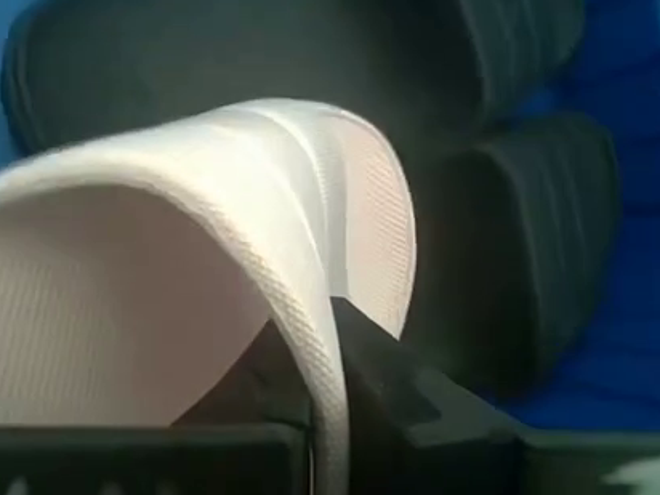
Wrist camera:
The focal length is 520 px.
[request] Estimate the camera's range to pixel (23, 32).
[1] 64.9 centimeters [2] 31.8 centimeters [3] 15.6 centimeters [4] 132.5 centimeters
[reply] [3]
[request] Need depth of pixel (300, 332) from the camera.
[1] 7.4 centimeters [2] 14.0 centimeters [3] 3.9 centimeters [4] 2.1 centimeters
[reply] [1]
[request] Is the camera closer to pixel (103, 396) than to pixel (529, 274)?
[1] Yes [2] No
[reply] [1]
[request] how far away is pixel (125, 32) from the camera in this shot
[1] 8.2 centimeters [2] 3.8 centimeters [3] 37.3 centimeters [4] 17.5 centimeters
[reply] [4]
